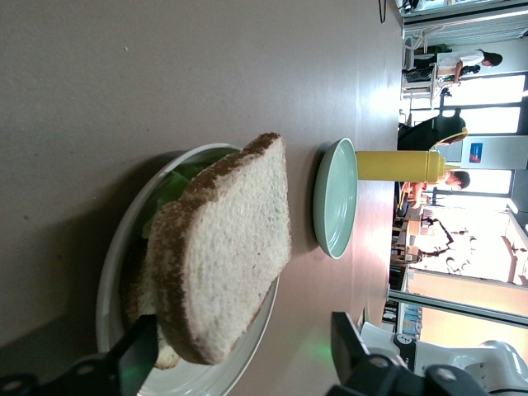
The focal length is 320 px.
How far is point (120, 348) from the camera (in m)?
0.12
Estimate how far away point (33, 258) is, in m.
0.15
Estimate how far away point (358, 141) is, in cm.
73.4
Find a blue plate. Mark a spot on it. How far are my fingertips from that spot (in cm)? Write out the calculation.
Where the fingertips would meet: pixel (246, 322), depth ≈ 16.4 cm
Blue plate: pixel (336, 181), depth ≈ 56.9 cm
Ahead = object depth − fingertip depth = 56.9 − 16.4 = 40.5 cm
Right of the fingertips ≈ 13.4 cm
Down from the fingertips ≈ -9.7 cm
Distance = √(ahead² + right² + down²) = √(40.5² + 13.4² + (-9.7)²) = 43.7 cm
